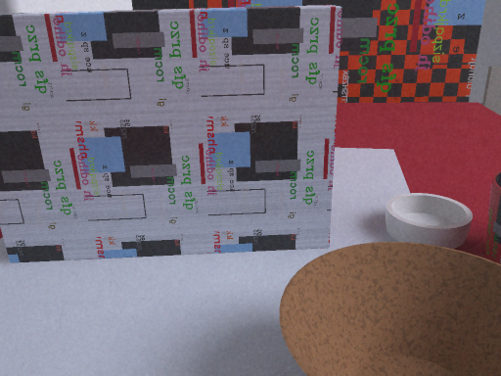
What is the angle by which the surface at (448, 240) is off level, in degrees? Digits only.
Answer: 84
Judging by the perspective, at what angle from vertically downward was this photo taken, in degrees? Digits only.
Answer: 67
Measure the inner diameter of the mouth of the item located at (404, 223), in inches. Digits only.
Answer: 2
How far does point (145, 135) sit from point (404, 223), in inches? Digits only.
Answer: 8
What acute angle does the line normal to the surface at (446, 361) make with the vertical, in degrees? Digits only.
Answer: 55
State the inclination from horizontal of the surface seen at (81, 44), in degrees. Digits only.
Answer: 90
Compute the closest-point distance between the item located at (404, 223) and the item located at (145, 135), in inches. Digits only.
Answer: 2
